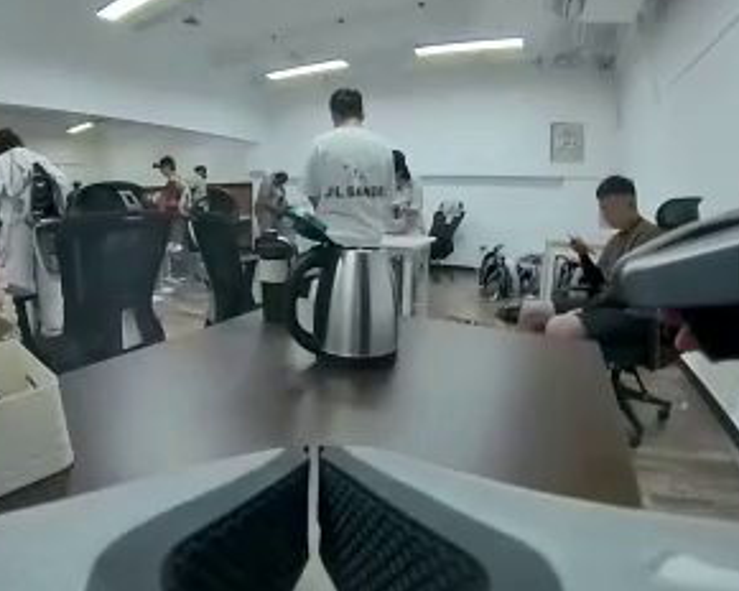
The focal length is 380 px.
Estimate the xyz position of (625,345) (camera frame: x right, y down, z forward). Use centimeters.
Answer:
(121.6, 24.9, 168.9)

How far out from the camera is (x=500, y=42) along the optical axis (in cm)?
383.3

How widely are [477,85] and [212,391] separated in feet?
19.083

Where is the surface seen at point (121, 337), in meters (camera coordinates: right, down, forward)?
(-0.948, 0.178, 1.298)

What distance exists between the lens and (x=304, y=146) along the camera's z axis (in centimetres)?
582.6

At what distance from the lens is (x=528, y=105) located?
497.7 cm

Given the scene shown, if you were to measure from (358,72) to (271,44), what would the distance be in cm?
139.7

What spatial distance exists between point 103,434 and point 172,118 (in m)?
5.575

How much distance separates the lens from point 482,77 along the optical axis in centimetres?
501.7

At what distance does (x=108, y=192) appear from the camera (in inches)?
45.10

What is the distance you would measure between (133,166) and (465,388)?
5.848 m

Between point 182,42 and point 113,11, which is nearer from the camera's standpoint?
point 113,11

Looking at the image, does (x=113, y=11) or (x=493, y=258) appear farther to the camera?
(x=493, y=258)

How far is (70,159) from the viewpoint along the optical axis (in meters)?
3.968

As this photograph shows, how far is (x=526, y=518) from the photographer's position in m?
0.062

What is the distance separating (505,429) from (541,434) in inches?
1.84

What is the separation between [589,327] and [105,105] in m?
5.303

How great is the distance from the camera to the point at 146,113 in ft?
13.977

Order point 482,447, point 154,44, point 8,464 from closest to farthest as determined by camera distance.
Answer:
point 8,464, point 482,447, point 154,44

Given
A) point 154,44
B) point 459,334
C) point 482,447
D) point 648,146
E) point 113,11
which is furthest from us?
point 154,44

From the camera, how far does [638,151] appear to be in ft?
12.634

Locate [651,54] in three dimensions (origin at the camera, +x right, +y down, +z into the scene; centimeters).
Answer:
(290.9, -232.2, 304.2)

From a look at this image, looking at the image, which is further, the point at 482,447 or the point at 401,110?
the point at 401,110
